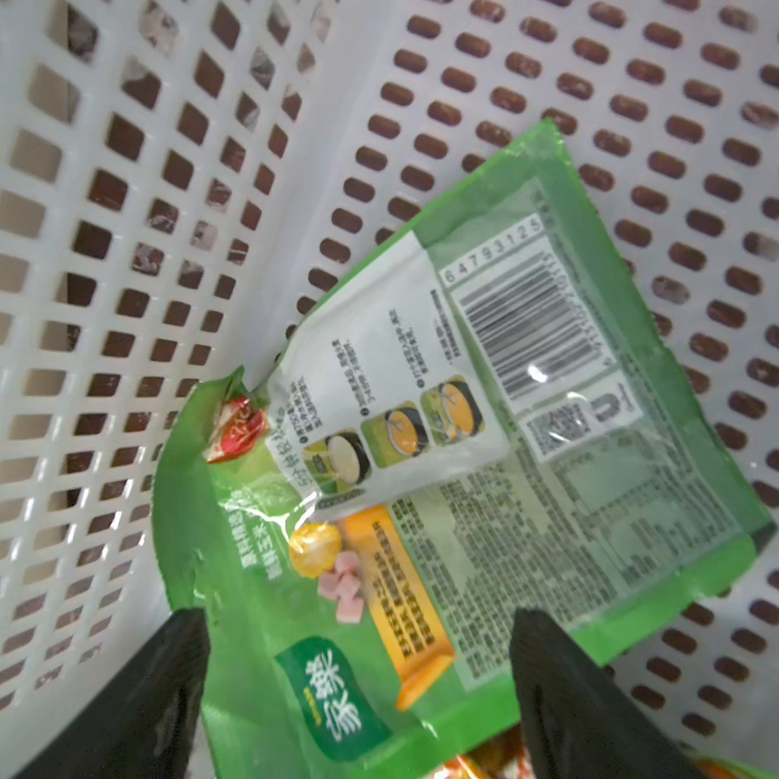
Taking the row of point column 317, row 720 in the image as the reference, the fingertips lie above it.
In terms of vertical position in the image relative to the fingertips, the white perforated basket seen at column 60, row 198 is further up.
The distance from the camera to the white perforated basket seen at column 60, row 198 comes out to 8 centimeters.
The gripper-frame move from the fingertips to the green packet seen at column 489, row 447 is 4 centimeters right, 2 centimeters up and 4 centimeters forward.
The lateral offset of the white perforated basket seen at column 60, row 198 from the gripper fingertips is 6 centimeters left.
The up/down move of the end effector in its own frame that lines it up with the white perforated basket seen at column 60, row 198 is 8 centimeters up.
